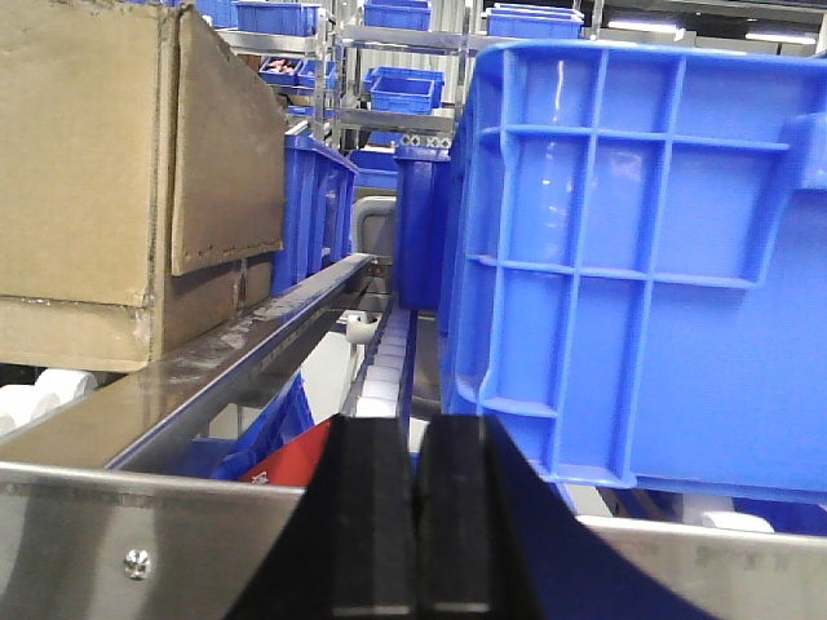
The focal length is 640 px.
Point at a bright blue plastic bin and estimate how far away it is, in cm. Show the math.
Location: (632, 258)
Edge pixels: (630, 487), (653, 47)
Size in pixels = √((653 − 630)² + (487 − 47)²) = 441 px
Real size ≈ 17.1 cm
Depth = focal length × real size / size in pixels = 640 × 17.1 / 441 = 24.8 cm
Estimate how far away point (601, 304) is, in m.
0.255
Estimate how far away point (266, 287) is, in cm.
60.8
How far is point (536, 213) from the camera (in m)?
0.251
